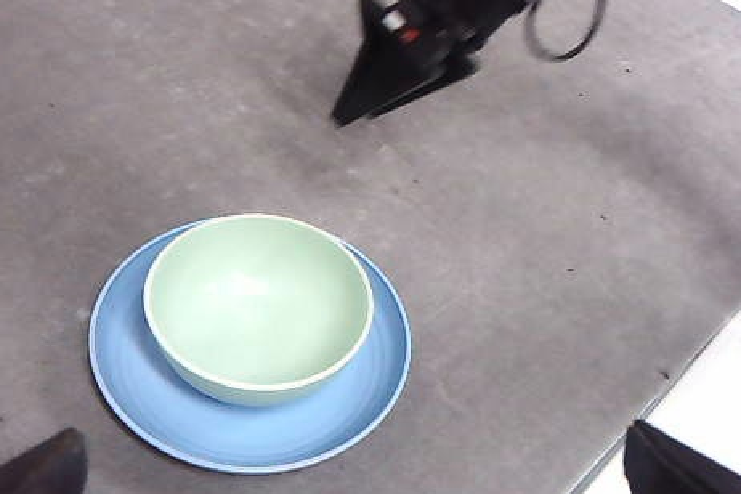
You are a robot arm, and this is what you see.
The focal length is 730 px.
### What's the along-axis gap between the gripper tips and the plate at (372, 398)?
294 millimeters

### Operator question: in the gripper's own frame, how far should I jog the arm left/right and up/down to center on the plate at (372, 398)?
Right 8 millimeters, down 164 millimeters

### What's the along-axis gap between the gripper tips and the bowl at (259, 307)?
358 millimeters

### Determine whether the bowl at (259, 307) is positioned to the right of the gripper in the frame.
No

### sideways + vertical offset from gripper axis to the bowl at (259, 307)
Left 70 millimeters, down 129 millimeters

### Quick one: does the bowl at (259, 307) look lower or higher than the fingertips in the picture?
Higher

